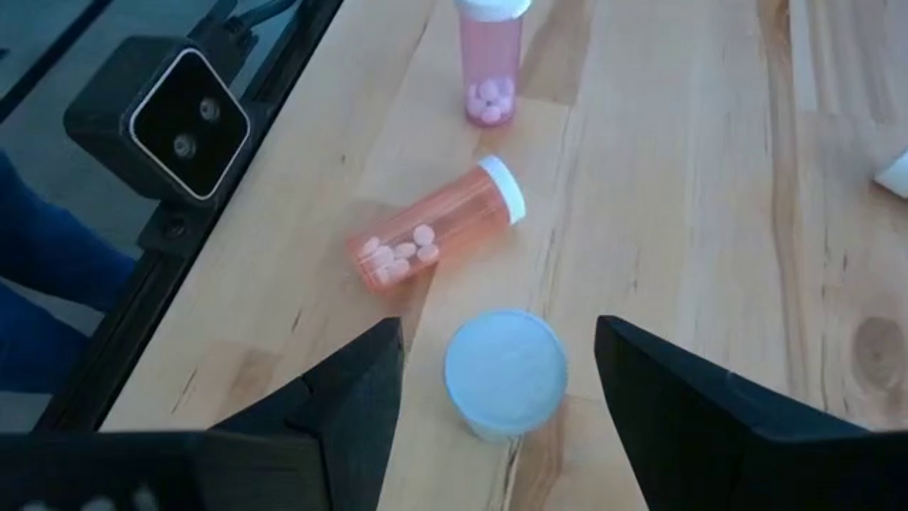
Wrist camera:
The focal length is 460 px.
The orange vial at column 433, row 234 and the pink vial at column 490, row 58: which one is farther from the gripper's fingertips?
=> the pink vial
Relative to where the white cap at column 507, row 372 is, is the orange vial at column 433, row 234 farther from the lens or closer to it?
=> farther
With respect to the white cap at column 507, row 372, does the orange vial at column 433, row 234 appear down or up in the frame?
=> up
